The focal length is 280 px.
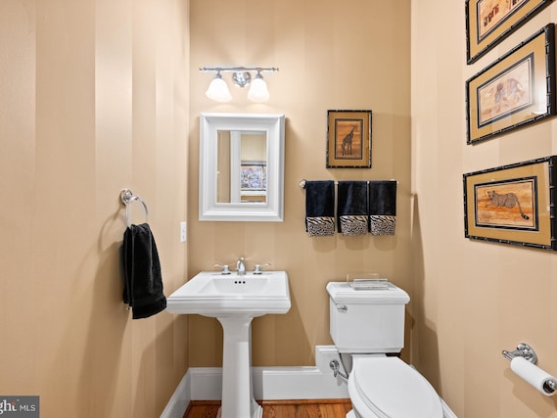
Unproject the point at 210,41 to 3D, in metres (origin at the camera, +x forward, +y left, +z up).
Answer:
(1.90, 0.46, 1.14)

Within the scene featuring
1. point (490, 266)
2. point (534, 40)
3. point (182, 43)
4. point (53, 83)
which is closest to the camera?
point (53, 83)

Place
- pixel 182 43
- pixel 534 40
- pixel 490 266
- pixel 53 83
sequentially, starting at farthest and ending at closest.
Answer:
pixel 182 43, pixel 490 266, pixel 534 40, pixel 53 83

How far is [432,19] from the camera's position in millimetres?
1639

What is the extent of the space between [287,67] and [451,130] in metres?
1.11

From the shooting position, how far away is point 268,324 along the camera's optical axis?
6.20 ft

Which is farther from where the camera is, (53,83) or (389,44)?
(389,44)

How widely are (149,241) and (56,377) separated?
50cm

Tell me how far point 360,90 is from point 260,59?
2.35ft

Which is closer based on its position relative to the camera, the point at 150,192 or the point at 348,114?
the point at 150,192

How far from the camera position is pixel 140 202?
127 centimetres

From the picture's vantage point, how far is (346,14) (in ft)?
6.19

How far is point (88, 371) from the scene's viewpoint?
94 cm

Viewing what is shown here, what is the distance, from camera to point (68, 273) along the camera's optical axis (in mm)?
868

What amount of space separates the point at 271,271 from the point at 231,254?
0.30 m

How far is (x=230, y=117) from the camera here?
6.10 ft

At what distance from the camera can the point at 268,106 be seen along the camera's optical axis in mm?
1895

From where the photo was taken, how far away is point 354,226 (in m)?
1.78

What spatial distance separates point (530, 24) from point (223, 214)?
1.72m

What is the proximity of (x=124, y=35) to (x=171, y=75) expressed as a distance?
1.54 ft

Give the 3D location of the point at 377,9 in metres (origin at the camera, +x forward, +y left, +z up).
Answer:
(1.89, -0.68, 1.37)

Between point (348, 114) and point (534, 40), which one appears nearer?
point (534, 40)

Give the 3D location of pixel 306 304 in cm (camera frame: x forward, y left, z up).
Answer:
(188, -19, -65)
